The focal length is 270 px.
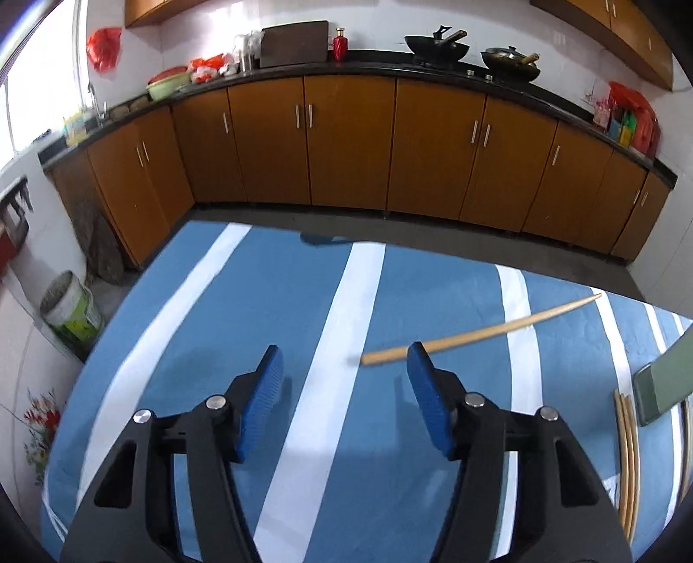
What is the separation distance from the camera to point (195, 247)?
235mm

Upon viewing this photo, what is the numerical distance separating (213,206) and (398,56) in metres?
1.438

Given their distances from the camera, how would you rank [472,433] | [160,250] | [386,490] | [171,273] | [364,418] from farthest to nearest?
[160,250] → [171,273] → [364,418] → [386,490] → [472,433]

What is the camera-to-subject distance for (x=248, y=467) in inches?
4.47

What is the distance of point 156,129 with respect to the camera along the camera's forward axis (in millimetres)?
926

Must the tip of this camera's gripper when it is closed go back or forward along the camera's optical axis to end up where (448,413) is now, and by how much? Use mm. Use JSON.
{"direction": "back", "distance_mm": 60}

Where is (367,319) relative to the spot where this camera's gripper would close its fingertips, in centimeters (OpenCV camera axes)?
(1.6, -0.8, 5.3)

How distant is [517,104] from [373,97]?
629mm

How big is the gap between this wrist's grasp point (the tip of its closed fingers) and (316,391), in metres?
0.040

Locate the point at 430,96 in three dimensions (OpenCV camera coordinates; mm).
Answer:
(343, -745, 853)

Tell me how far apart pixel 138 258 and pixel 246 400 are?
1.385 m

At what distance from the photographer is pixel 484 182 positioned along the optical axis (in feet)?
3.560

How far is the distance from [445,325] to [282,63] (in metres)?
1.707

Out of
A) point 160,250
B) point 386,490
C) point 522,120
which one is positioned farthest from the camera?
point 160,250

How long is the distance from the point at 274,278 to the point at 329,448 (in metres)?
0.135

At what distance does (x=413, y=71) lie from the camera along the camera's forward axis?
0.793 metres

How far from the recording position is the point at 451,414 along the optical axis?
7.0cm

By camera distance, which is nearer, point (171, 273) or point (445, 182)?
point (171, 273)

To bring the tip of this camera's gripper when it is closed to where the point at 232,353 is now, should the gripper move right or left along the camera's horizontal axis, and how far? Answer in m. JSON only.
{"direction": "left", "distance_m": 0.075}

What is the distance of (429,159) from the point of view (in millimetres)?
1068

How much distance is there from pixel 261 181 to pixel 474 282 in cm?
131.4

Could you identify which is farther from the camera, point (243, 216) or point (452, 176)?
point (243, 216)

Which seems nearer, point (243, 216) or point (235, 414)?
point (235, 414)

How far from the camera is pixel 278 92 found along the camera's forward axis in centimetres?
91.7

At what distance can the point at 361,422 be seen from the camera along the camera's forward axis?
13.7 centimetres

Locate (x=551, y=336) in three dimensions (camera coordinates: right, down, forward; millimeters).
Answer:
(169, 46, 169)

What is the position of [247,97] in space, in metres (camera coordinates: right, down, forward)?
(-0.442, -0.828, 0.939)
